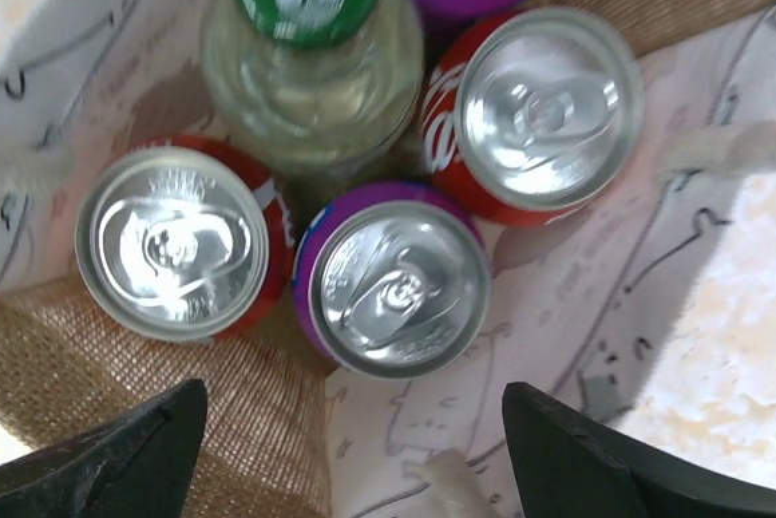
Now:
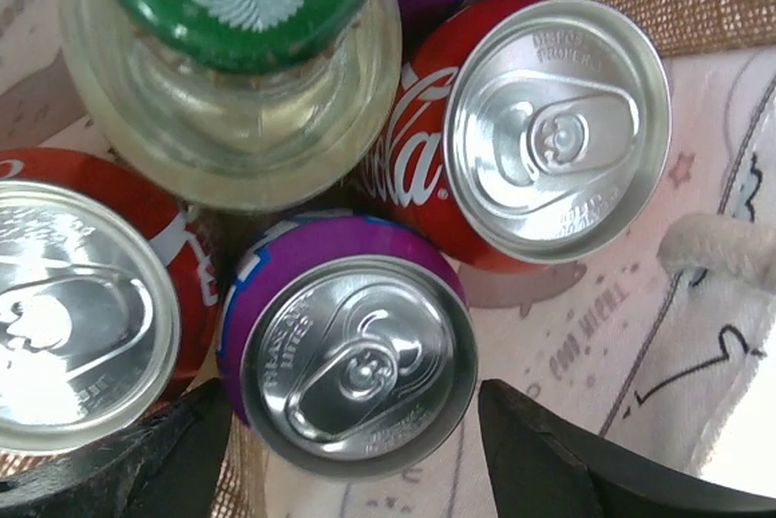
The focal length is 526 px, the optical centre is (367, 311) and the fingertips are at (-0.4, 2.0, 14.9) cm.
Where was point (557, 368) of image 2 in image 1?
[563, 293]
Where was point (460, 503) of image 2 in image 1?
[485, 417]
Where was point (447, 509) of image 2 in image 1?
[474, 422]
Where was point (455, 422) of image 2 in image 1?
[473, 336]
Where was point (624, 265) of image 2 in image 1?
[624, 200]
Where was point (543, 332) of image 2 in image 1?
[554, 269]
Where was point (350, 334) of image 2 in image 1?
[389, 265]
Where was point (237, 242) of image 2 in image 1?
[310, 209]
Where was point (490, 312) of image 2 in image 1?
[516, 269]
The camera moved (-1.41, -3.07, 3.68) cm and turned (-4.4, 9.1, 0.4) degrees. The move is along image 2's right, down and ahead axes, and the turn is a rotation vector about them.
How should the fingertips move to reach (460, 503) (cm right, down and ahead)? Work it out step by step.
Same point in image 1: (485, 417)
Lens distortion: small
Corrected for the turn = (485, 417) rotated by (4.4, -9.1, -0.4) degrees = (399, 373)
Shift in y = 373 - 503 = -130 px
Pixels from centre = 373 - 311 = 62 px
Depth = (focal length * move down - pixels from centre * move ahead) / shift = (526 * (-3.07) - 62 * 3.68) / (-130) = (-1614.82 - 228.16) / (-130) = -1842.98 / (-130) = 14.2 cm
Right of the camera = (x - centre x) * depth / focal length = (460 - 367) * 14.2 / 526 = 2.5 cm
Down from the camera = (y - centre y) * depth / focal length = (503 - 311) * 14.2 / 526 = 5.2 cm
From the fingertips = (right, down, depth) - fingertips = (2.5, 5.2, 14.2) - (-0.4, 2.0, 14.9) = (2.9, 3.2, -0.7) cm
Between the fingers? maybe
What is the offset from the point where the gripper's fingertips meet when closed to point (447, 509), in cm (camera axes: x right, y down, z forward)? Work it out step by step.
Same point in image 1: (474, 422)
Lens distortion: small
Corrected for the turn = (474, 422) rotated by (4.4, -9.1, -0.4) degrees = (389, 378)
Shift in y = 378 - 509 = -131 px
Pixels from centre = 378 - 311 = 67 px
Depth = (focal length * move down - pixels from centre * move ahead) / shift = (526 * (-3.07) - 67 * 3.68) / (-131) = (-1614.82 - 246.56) / (-131) = -1861.38 / (-131) = 14.2 cm
Right of the camera = (x - centre x) * depth / focal length = (447 - 367) * 14.2 / 526 = 2.2 cm
Down from the camera = (y - centre y) * depth / focal length = (509 - 311) * 14.2 / 526 = 5.3 cm
From the fingertips = (right, down, depth) - fingertips = (2.2, 5.3, 14.2) - (-0.4, 2.0, 14.9) = (2.6, 3.3, -0.7) cm
Between the fingers? maybe
